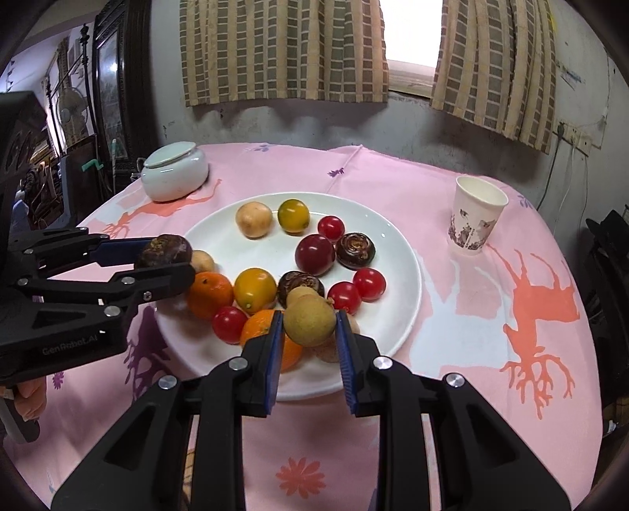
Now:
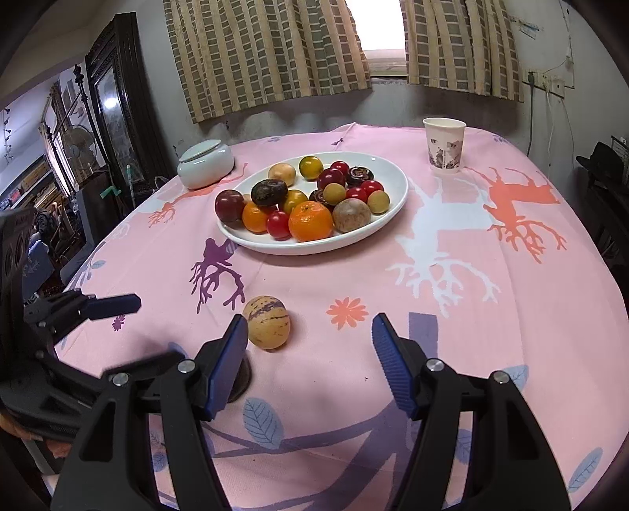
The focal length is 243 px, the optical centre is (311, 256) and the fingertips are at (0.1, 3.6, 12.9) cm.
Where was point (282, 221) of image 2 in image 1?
[234, 326]
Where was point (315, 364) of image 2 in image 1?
out of view
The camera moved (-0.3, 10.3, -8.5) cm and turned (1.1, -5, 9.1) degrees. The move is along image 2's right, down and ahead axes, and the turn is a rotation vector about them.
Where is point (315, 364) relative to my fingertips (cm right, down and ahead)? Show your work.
Same point in image 1: out of view, so can't triangulate
Depth by eye ≈ 16.7 cm
Right of the camera ≈ 0.3 cm
Down from the camera ≈ 8.0 cm
Offset = (right, down, depth) − fingertips = (0.3, 8.0, 16.7) − (0.1, 3.6, 12.9) = (0.2, 4.4, 3.8) cm
Between the fingers? no
